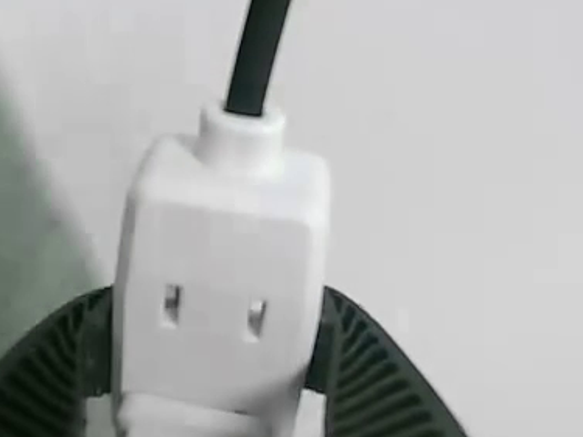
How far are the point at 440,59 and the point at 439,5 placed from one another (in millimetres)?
25

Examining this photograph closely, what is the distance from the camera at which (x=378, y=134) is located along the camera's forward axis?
33.7 centimetres

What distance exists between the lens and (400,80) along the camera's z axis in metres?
0.331

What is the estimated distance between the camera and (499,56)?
0.325 meters

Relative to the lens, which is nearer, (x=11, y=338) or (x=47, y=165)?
(x=11, y=338)

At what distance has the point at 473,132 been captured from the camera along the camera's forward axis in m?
0.333

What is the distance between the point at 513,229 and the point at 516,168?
2.9cm

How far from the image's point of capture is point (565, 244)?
0.338 metres

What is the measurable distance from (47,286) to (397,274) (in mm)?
169

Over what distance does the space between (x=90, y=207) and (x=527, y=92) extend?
21.8cm

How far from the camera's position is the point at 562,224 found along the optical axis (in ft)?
1.103

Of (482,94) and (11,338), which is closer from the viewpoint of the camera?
(11,338)

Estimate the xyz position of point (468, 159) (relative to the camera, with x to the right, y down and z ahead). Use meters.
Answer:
(0.083, -0.028, 0.335)

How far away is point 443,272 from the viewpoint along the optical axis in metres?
0.346

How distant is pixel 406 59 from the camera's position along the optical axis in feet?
1.081

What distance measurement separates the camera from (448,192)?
339 mm

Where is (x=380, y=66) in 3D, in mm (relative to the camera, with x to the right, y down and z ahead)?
(42, -72, 331)

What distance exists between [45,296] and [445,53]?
22.0cm

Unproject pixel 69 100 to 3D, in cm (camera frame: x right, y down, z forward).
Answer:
(-11.1, -5.9, 34.3)
